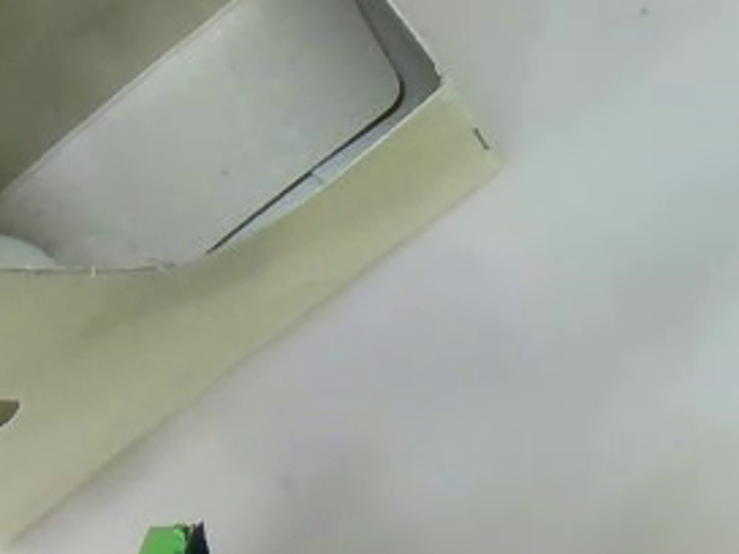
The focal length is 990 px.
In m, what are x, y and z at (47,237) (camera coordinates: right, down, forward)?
(-0.096, -0.012, 0.283)

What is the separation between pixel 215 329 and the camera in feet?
0.735

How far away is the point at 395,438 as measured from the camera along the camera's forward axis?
0.820 feet

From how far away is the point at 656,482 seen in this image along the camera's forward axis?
23.1 cm

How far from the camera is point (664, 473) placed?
231 mm

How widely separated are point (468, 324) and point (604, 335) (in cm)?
3.4

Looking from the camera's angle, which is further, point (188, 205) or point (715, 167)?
point (188, 205)

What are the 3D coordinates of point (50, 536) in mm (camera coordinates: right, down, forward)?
(-95, 76, 275)

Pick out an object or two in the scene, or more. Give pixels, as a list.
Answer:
- carrier (17,232)

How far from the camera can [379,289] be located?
25.5cm

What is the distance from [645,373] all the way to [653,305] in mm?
17

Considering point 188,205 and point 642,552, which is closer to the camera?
point 642,552

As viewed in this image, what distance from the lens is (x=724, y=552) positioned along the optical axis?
0.225 metres

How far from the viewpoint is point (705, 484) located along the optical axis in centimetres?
22.8

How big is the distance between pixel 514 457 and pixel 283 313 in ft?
0.222

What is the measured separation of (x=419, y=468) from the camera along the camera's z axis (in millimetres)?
247

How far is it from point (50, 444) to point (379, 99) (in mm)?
121

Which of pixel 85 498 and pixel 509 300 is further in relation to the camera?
pixel 85 498
